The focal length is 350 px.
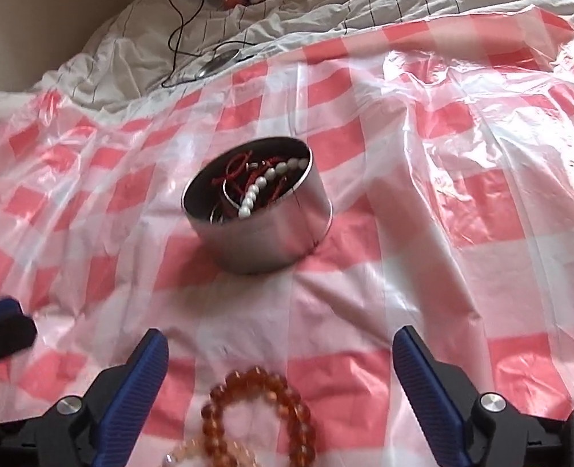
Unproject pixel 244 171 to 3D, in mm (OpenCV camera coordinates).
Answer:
(-32, -47, 263)

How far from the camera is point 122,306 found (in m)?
0.256

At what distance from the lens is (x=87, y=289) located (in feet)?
0.989

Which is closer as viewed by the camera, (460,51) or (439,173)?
(439,173)

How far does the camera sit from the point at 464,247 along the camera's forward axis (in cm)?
17.9

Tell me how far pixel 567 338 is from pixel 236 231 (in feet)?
0.640

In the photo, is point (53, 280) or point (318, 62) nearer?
point (53, 280)

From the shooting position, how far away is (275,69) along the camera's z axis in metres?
0.449

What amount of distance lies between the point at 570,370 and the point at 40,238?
1.766ft

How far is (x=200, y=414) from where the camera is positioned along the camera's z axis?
0.174 meters

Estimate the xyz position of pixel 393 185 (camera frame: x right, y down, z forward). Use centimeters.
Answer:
(6.5, -3.0, 20.9)

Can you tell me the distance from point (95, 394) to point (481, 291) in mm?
174

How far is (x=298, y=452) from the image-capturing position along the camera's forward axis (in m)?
0.136

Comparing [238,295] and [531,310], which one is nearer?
[531,310]

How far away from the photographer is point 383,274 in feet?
0.618

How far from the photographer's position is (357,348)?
166mm

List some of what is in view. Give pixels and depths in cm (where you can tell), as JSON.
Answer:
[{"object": "amber bead bracelet", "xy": [301, 427]}, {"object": "round metal tin", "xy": [274, 249], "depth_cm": 22.1}, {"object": "white bead bracelet", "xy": [261, 180]}]

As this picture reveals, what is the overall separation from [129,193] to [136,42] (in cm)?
58.2
